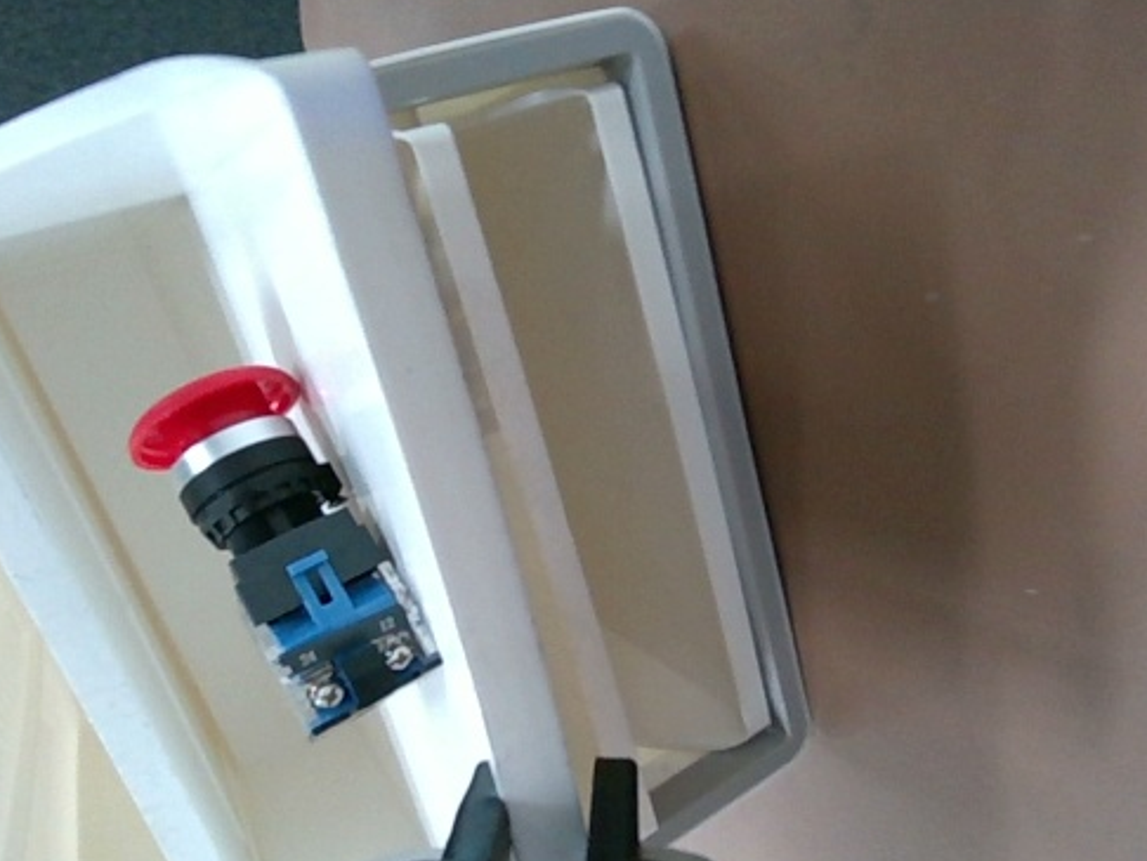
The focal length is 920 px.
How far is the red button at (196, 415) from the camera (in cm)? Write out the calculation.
Real size ≈ 3.4 cm
Opposite edges: (129, 448), (287, 373)
Apparent size = √((287 - 129)² + (448 - 373)²) = 175 px
Depth = focal length · real size / apparent size = 920 · 3.4 / 175 = 17.9 cm
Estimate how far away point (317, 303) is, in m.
0.145
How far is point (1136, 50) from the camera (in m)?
0.167
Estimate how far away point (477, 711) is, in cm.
14.5
